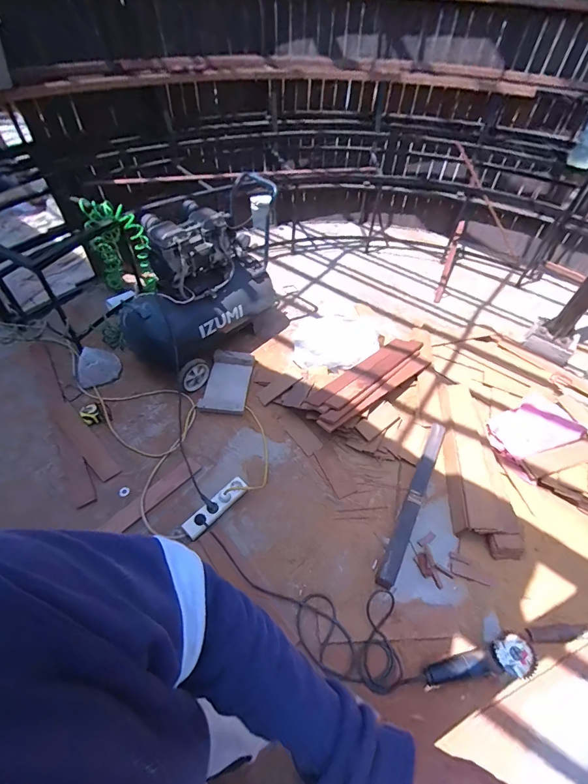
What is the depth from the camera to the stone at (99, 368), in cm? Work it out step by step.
Opposite edges: (76, 368), (122, 368)
True size parallel to the image plane ≈ 18.6 cm
Size in the image = 122 - 76 = 46 px
Focal length ≈ 360 px
Depth = focal length * true size / size in the image = 360 * 18.6 / 46 = 145.6 cm
